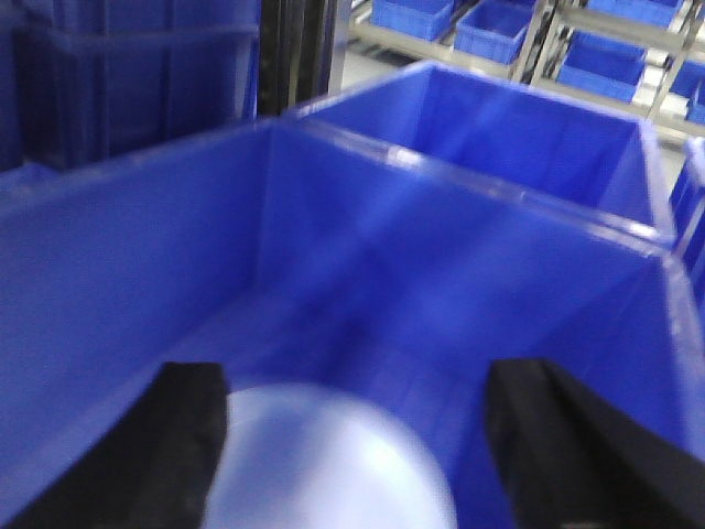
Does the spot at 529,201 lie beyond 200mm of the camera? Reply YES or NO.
YES
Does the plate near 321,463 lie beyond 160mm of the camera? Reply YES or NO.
YES
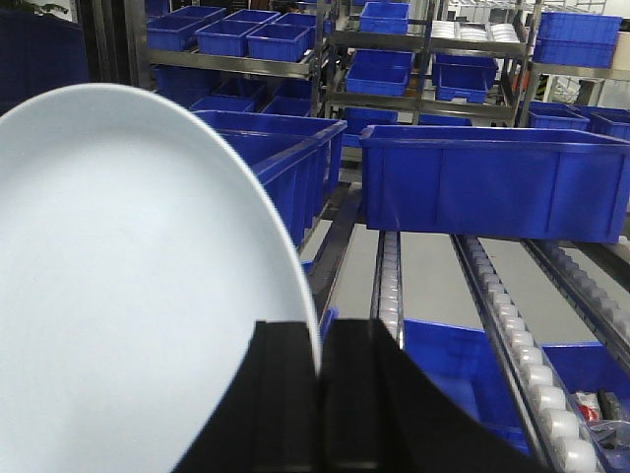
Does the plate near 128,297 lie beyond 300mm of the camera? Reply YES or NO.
NO
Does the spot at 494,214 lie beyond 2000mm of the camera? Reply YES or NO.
NO
